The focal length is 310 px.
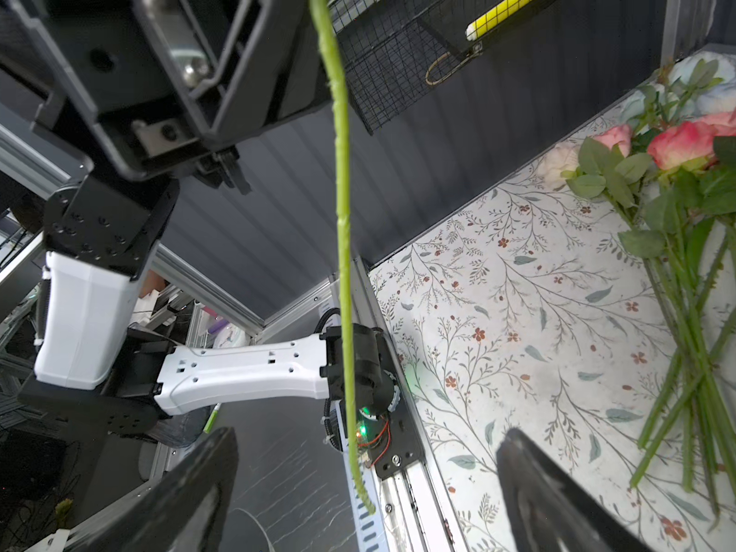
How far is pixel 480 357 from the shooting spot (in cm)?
44.1

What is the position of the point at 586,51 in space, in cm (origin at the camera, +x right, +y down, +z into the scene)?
(40.1, -38.5, 55.8)

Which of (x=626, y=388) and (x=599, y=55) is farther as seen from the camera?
(x=599, y=55)

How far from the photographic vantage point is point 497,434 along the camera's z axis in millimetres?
380

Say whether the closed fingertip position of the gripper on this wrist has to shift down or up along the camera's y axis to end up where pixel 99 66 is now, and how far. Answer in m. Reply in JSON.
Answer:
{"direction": "up", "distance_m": 0.114}

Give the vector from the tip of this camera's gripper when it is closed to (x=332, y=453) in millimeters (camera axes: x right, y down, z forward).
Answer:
(-52, 201, 377)

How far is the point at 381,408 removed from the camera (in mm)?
438

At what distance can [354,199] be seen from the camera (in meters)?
0.625

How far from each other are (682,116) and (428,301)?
0.455 m

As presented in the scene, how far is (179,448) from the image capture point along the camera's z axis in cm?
63.2

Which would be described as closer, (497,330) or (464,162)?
(497,330)

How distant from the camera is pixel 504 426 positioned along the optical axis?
380mm

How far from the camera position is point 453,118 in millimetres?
572

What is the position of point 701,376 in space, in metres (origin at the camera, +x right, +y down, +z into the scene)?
(0.324, 0.091, 0.303)

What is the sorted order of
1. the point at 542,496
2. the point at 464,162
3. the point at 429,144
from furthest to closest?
the point at 464,162
the point at 429,144
the point at 542,496

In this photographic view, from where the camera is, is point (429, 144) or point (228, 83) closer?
point (228, 83)

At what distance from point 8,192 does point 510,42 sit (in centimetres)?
90.0

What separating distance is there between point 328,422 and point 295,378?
0.177 meters

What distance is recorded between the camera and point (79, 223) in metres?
0.198

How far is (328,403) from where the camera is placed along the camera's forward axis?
512 millimetres

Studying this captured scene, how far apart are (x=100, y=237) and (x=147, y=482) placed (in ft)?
2.082

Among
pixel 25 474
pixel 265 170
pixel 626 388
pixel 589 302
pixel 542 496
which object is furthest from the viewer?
pixel 25 474

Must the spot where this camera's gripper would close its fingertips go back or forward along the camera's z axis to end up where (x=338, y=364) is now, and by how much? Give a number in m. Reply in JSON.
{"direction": "forward", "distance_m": 0.278}

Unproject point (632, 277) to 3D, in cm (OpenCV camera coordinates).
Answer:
(34.1, 0.1, 39.9)

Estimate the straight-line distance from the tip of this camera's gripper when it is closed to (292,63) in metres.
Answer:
0.119

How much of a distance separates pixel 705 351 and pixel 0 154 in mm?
860

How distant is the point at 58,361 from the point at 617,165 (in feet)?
2.317
